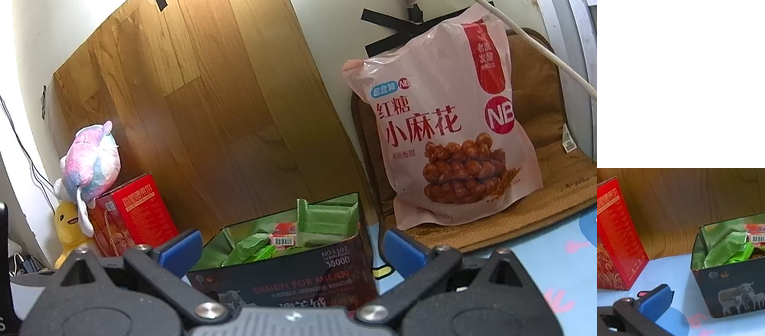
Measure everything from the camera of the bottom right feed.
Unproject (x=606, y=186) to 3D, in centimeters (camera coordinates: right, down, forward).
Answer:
(-13.9, -11.1, 34.2)

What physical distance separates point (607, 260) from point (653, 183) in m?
0.169

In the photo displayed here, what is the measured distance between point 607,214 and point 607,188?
46mm

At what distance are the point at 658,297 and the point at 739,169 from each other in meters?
0.297

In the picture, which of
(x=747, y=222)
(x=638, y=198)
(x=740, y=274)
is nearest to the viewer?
(x=740, y=274)

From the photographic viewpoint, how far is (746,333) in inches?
8.81

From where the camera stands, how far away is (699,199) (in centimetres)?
38.7

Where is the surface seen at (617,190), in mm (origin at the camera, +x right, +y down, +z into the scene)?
(-127, -112, 369)

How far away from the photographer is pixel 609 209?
349mm

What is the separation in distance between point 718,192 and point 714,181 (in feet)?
0.076

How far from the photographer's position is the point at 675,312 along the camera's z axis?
29.6cm

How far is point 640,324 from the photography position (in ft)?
0.261

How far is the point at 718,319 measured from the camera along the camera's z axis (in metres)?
0.258

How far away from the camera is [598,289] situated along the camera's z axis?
419 mm

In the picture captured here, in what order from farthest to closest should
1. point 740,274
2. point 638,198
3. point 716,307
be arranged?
point 638,198
point 716,307
point 740,274

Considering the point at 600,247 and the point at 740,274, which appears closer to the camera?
the point at 740,274

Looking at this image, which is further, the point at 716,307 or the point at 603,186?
the point at 603,186

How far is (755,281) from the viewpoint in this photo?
0.719 ft

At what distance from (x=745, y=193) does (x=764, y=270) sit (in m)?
0.203

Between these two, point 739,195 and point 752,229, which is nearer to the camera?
point 752,229

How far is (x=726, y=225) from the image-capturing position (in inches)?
12.61

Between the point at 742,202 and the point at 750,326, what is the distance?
241mm

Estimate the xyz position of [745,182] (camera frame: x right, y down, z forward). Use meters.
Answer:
(0.114, -0.129, 0.347)
